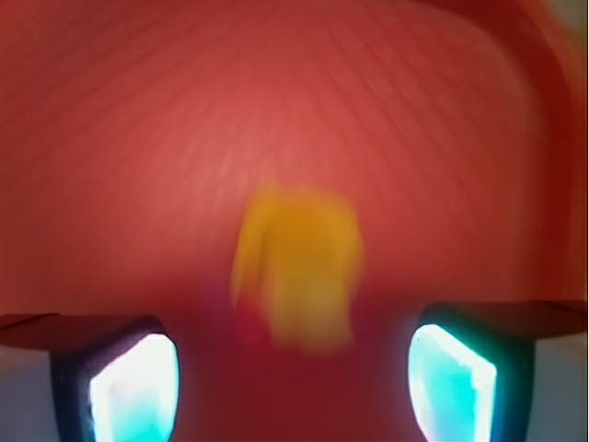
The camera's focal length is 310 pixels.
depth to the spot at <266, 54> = 0.105 m
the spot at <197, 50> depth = 0.104 m
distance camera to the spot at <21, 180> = 0.100 m
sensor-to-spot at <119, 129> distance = 0.104 m
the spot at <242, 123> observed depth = 0.106 m
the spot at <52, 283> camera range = 0.101 m
